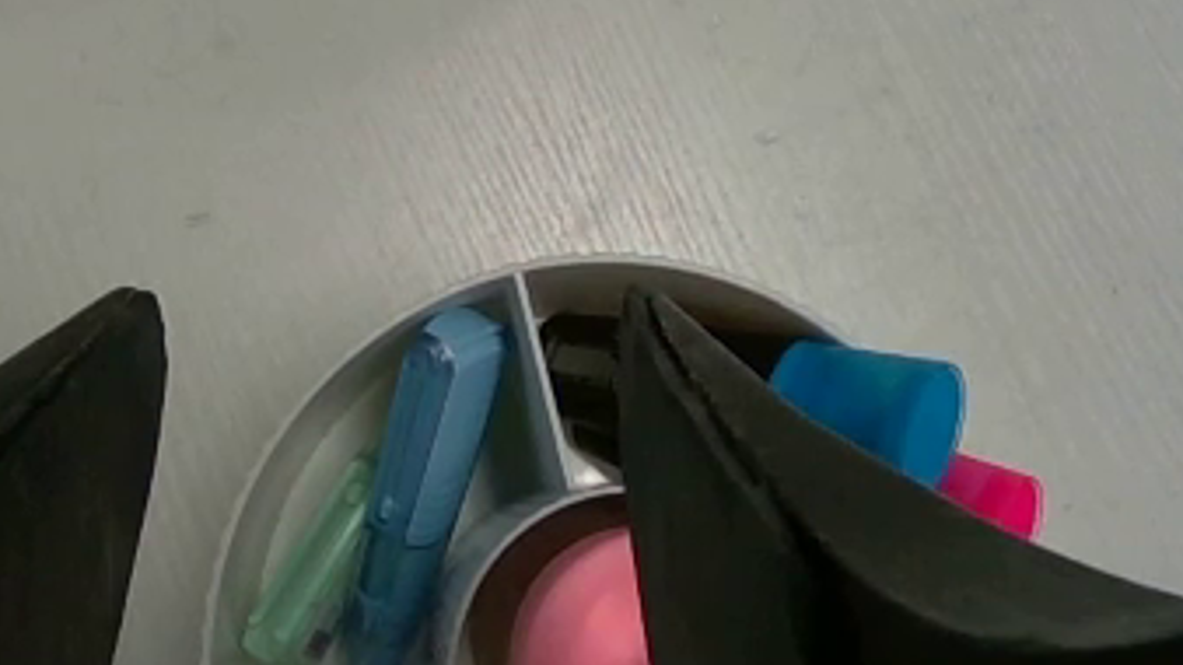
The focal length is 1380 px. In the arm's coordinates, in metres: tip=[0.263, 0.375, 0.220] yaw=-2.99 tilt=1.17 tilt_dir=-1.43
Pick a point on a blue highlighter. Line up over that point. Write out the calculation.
Blue highlighter: at (449, 379)
Spot straight below the gripper: (389, 440)
Gap right in the image ≈ 0.012 m
Gap up in the image ≈ 0.011 m
Image right, in the arm's axes = (cos(yaw), sin(yaw)) = (cos(-2.99), sin(-2.99)) = (-0.989, -0.151)
Image up, in the arm's axes = (-sin(yaw), cos(yaw)) = (0.151, -0.989)
Move = gap right × image right + gap up × image up = 0.012 × (-0.989, -0.151) + 0.011 × (0.151, -0.989) = (-0.010, -0.013) m
New position = tip + move = (0.263, 0.375) + (-0.010, -0.013) = (0.253, 0.362) m
Distance to move = √((-0.010)² + (-0.013)²) = 0.016 m
Lined up already (within 0.02 m)? 0.016 < 0.02, so yes
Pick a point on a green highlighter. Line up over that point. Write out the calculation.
Green highlighter: at (292, 624)
Spot straight below the gripper: (389, 440)
Gap right in the image ≈ -0.019 m
Gap up in the image ≈ -0.036 m
Image right, in the arm's axes = (cos(yaw), sin(yaw)) = (cos(-2.99), sin(-2.99)) = (-0.989, -0.151)
Image up, in the arm's axes = (-sin(yaw), cos(yaw)) = (0.151, -0.989)
Move = gap right × image right + gap up × image up = -0.019 × (-0.989, -0.151) + (-0.036) × (0.151, -0.989) = (0.013, 0.038) m
New position = tip + move = (0.263, 0.375) + (0.013, 0.038) = (0.276, 0.413) m
Distance to move = √(0.013² + 0.038²) = 0.040 m
Lined up already (within 0.02 m)? 0.040 ≥ 0.02, so no
